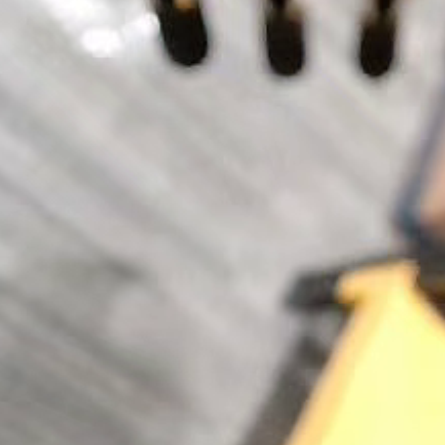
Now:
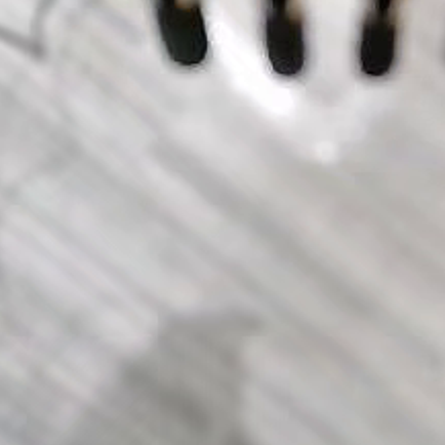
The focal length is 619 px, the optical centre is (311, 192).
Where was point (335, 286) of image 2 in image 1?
[116, 193]
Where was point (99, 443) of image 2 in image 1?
out of view
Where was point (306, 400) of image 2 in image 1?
[74, 311]
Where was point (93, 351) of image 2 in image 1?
out of view
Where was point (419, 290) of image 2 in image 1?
[211, 201]
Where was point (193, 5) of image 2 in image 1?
on the gripper
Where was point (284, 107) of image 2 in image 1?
out of view
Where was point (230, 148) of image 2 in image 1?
out of view
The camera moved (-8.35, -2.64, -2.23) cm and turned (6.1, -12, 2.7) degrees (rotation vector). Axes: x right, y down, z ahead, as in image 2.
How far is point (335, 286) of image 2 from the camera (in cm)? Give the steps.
In image 1: (116, 193)
Lens distortion: small
Corrected for the turn = (116, 193) rotated by (-6.1, 12, -2.7) degrees = (253, 264)
Shift in x = 253 - 335 = -82 px
Pixels from centre = 253 - 311 = -58 px
Depth = (focal length × move right - pixels from centre × move ahead) / shift = (619 × (-8.35) - (-58) × (-2.23)) / (-82) = (-5168.65 - 129.34) / (-82) = -5297.99 / (-82) = 64.6 cm
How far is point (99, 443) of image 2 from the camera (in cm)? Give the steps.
In image 1: out of view, so can't triangulate
Depth ≈ 52.9 cm
